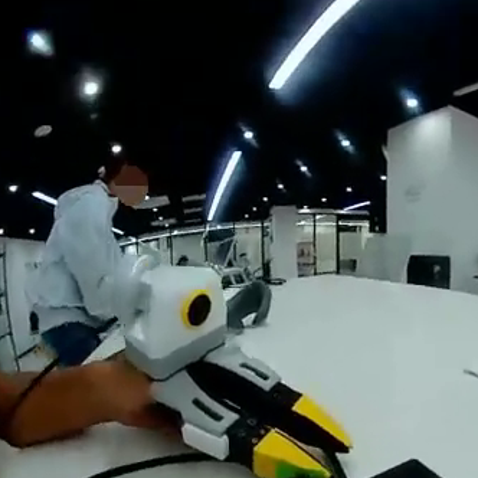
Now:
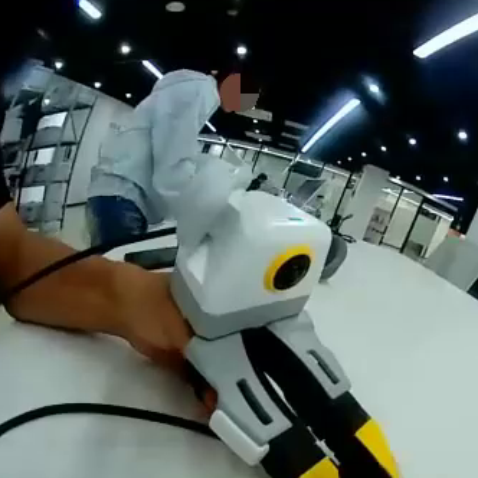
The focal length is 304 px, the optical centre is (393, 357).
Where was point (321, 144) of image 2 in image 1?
[223, 206]
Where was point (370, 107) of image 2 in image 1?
[251, 153]
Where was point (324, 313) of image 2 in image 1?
[266, 349]
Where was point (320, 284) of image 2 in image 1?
[256, 325]
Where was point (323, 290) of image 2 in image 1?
[261, 330]
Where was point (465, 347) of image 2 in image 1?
[404, 326]
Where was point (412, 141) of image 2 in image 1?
[303, 169]
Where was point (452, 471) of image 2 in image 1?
[402, 419]
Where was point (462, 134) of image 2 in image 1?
[346, 142]
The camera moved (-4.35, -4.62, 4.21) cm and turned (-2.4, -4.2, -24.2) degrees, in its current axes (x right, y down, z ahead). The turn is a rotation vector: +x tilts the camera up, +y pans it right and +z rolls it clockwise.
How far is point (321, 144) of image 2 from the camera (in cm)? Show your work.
Match in image 1: (223, 206)
Lens distortion: too large to triangulate
Depth by eye ≈ 539.4 cm
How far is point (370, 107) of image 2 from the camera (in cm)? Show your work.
Match in image 1: (251, 153)
Lens distortion: too large to triangulate
Depth by eye ≈ 342.9 cm
